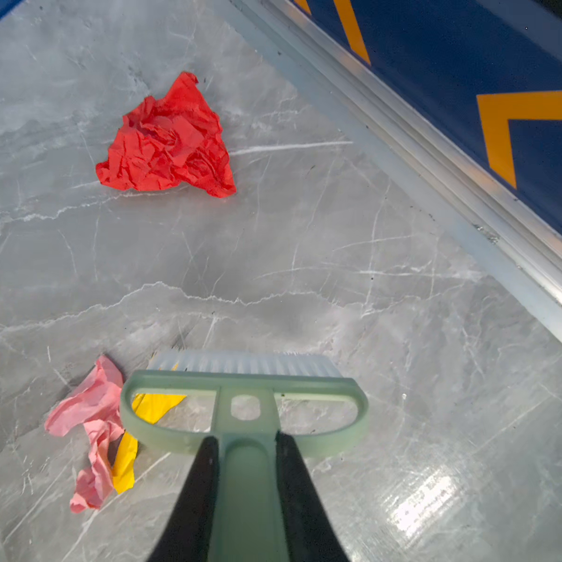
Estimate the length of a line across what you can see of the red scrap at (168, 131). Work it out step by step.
Physical size ≈ 7.6 cm
Opposite edges: (165, 189), (172, 85)
Size in pixels = √((172 − 165)² + (189 − 85)²) = 104 px
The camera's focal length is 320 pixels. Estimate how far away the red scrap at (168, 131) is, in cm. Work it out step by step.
Depth = focal length × physical size / size in pixels = 320 × 7.6 / 104 = 23.4 cm
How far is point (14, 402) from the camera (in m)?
0.24
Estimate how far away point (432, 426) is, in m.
0.20
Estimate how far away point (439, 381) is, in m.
0.20
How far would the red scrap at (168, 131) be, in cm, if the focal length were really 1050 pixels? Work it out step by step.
Depth = focal length × physical size / size in pixels = 1050 × 7.6 / 104 = 76.7 cm
